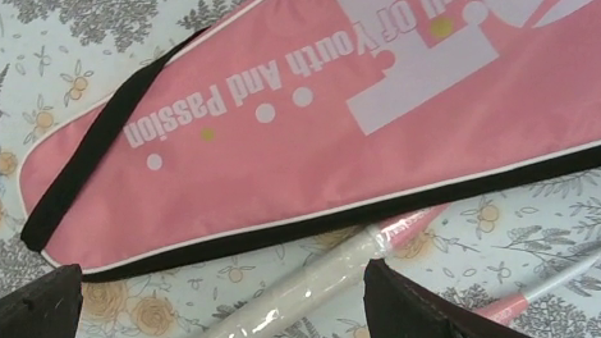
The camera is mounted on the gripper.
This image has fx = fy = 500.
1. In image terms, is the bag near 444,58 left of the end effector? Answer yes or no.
No
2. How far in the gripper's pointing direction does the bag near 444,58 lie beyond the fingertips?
0.167 m
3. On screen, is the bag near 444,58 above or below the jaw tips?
Above
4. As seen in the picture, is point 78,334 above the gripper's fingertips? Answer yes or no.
No
